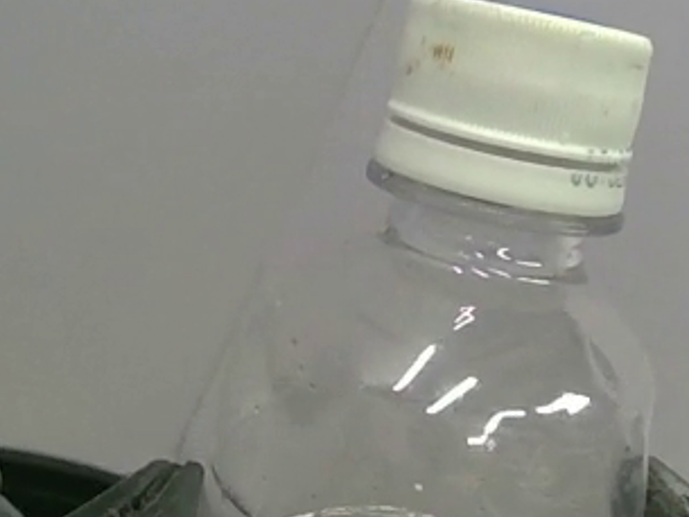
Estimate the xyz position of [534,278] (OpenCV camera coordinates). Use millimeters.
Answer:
(24, 3, 122)

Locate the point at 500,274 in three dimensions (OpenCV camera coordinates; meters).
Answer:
(0.020, 0.002, 0.121)

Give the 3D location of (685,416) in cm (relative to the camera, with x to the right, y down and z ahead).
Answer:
(17.4, 8.1, 47.6)

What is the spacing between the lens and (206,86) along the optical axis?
53.3cm

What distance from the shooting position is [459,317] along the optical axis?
0.124m

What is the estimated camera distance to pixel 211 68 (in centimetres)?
53.0

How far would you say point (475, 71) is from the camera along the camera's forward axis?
4.43 inches

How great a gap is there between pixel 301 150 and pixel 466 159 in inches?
19.99

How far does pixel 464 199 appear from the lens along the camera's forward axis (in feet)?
0.381

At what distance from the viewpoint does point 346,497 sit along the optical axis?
12.3 centimetres

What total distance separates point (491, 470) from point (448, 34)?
5.3cm

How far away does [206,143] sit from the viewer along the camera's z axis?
0.557m

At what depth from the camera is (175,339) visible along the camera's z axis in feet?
2.085

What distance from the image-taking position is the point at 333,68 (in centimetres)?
59.4
